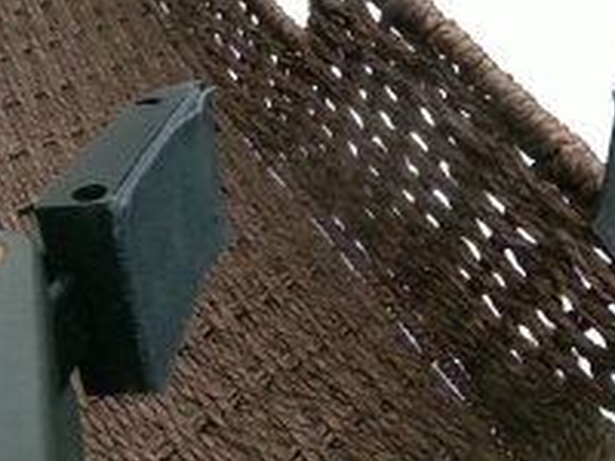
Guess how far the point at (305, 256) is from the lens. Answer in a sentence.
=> Its depth is about 253 millimeters.
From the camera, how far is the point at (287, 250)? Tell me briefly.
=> About 254 millimeters from the camera.
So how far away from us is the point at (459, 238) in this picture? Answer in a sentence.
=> I'd say 186 millimeters.
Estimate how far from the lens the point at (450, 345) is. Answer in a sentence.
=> I'd estimate 222 millimeters.
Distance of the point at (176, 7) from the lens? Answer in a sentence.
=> I'd say 294 millimeters.
